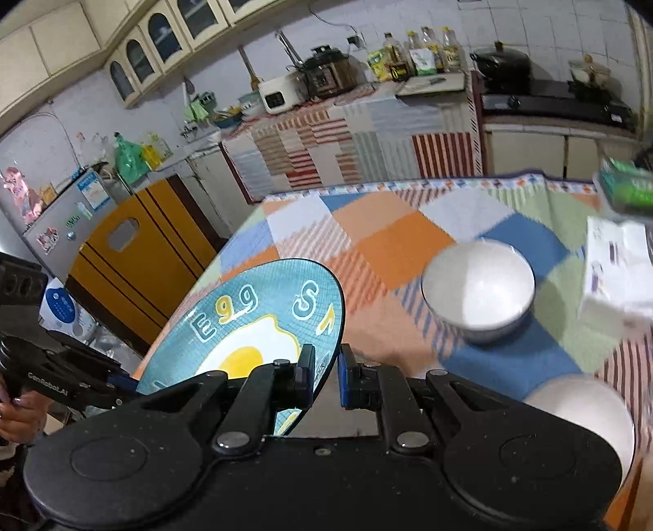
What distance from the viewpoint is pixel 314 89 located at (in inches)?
52.20

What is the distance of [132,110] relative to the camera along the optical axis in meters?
1.841

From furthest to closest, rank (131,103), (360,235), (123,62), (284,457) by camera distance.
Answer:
(131,103) → (123,62) → (360,235) → (284,457)

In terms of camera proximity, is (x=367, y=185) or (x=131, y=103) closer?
(x=367, y=185)

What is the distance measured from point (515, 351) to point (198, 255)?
0.746m

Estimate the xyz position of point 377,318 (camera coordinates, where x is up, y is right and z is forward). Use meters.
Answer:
(-0.041, 0.068, 0.367)

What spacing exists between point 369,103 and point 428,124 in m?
0.252

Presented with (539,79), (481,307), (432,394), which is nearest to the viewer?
(432,394)

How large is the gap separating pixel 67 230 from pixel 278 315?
1.350m

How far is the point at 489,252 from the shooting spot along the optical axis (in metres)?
0.300

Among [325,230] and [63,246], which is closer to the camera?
[325,230]

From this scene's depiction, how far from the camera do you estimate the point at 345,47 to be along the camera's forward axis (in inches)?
48.98

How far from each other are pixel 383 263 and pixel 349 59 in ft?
4.752

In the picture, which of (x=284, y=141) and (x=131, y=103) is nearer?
(x=284, y=141)

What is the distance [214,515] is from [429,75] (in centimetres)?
153.7

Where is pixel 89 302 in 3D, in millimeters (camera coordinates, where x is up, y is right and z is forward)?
(-40, -527, 546)

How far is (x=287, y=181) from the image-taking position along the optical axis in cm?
159.1

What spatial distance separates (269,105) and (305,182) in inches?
19.46

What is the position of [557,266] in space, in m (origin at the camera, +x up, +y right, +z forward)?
(0.022, 0.296, 0.298)

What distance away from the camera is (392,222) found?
48.3cm

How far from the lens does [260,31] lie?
1.299 metres

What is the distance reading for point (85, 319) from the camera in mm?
1287

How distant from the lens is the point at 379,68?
1245 mm
